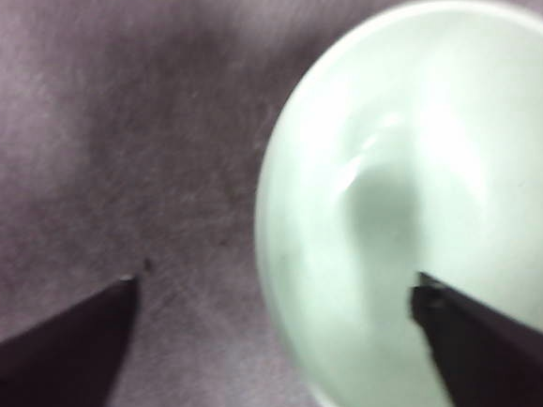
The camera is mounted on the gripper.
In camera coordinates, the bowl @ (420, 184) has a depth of 18.3 centimetres.
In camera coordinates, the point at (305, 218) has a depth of 16.6 centimetres.
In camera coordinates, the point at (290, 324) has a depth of 11.9 centimetres.
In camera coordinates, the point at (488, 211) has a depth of 18.0 centimetres.
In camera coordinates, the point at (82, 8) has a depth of 16.8 centimetres.
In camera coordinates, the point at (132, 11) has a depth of 17.2 centimetres.
